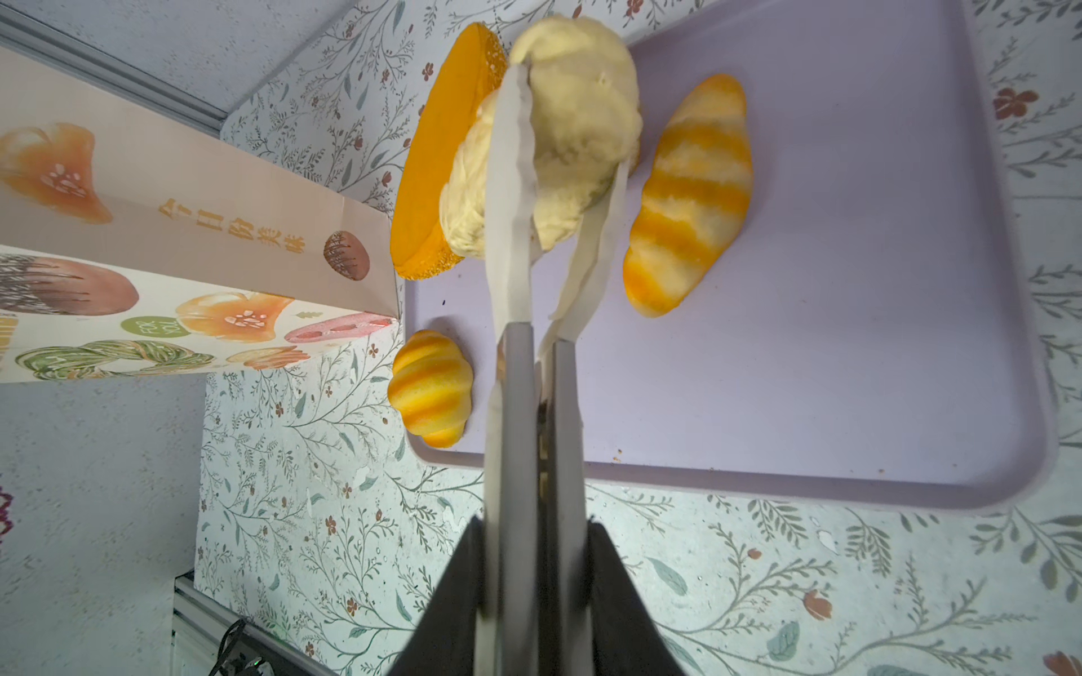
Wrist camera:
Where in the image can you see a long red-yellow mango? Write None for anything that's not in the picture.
None
